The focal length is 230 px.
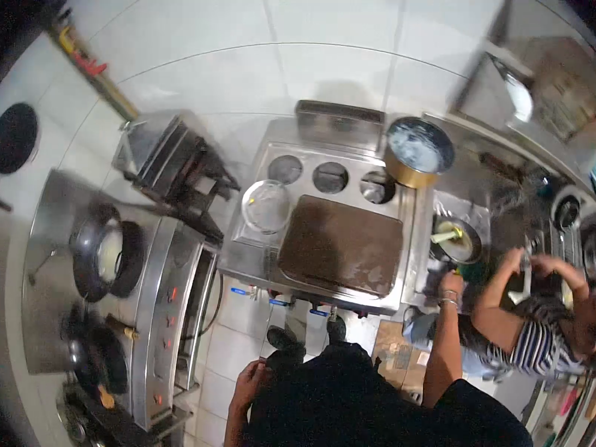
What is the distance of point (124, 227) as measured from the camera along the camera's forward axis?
2.991 feet

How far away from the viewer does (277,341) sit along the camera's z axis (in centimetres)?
140.0

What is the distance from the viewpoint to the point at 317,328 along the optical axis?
147.1 cm

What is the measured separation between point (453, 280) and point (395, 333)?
1.02m

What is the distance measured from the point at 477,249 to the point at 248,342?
60.79 inches

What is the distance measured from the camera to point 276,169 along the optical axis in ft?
3.44

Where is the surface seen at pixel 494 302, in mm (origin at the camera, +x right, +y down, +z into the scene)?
(568, 216, 449)

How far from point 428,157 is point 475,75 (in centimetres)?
37.4

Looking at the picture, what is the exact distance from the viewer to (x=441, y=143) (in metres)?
0.68

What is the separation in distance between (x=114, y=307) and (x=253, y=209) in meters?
0.94

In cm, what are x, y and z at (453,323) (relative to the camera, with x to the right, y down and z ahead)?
(38.9, 24.3, 43.4)

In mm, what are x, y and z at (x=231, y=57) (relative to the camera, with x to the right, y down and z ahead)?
(-284, -691, 735)

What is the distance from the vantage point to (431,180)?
2.349ft

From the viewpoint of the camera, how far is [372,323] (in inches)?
56.07

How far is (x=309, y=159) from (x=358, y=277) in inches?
17.98

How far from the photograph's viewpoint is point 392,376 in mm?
1238

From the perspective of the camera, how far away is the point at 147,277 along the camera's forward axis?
0.93 m
